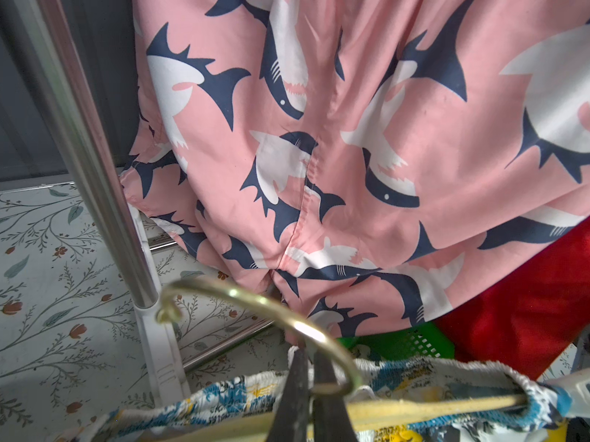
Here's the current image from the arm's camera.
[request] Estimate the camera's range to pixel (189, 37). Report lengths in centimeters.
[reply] 21.0 cm
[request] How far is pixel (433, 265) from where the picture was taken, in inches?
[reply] 8.9 in
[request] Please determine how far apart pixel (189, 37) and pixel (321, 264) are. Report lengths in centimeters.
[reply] 23.0 cm
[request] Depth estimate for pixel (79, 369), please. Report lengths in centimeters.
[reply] 28.1 cm
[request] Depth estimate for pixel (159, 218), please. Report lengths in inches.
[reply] 14.5 in
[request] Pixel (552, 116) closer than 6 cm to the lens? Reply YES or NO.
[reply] NO
